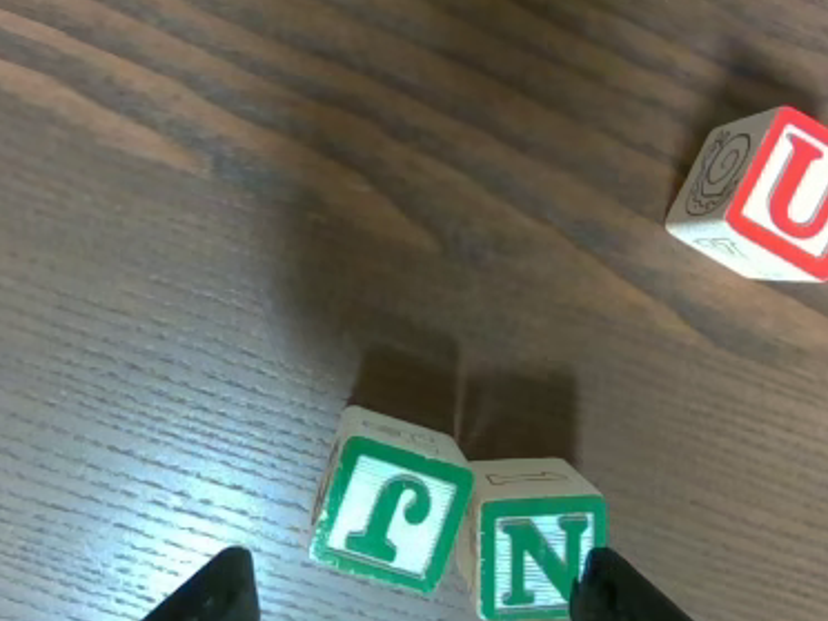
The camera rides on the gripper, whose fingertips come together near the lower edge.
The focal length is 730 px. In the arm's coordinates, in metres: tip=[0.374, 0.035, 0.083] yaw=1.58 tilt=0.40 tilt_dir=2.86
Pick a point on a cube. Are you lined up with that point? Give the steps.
Cube: pixel (397, 481)
Going straight down, the gripper lands at: (369, 470)
Error right in the picture ≈ 0.006 m
Error up in the picture ≈ -0.002 m
Picture right, in the arm's axes = (cos(yaw), sin(yaw)) = (cos(1.58), sin(1.58)) = (-0.009, 1.000)
Picture up, in the arm's axes = (-sin(yaw), cos(yaw)) = (-1.000, -0.009)
Move = error right × picture right + error up × picture up = 0.006 × (-0.009, 1.000) + (-0.002) × (-1.000, -0.009) = (0.002, 0.006) m
Target = tip + move = (0.374, 0.035) + (0.002, 0.006) = (0.376, 0.041) m
Length of the move = √(0.002² + 0.006²) = 0.006 m
Lined up (within 0.02 m)? 0.006 < 0.02, so yes
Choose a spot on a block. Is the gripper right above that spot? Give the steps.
Block: pixel (784, 185)
Going straight down, the gripper lands at: (369, 470)
Error right in the picture ≈ 0.093 m
Error up in the picture ≈ 0.063 m
Picture right, in the arm's axes = (cos(yaw), sin(yaw)) = (cos(1.58), sin(1.58)) = (-0.009, 1.000)
Picture up, in the arm's axes = (-sin(yaw), cos(yaw)) = (-1.000, -0.009)
Move = error right × picture right + error up × picture up = 0.093 × (-0.009, 1.000) + 0.063 × (-1.000, -0.009) = (-0.064, 0.092) m
Target = tip + move = (0.374, 0.035) + (-0.064, 0.092) = (0.310, 0.127) m
Length of the move = √((-0.064)² + 0.092²) = 0.112 m
Lined up (within 0.02 m)? 0.112 ≥ 0.02, so no
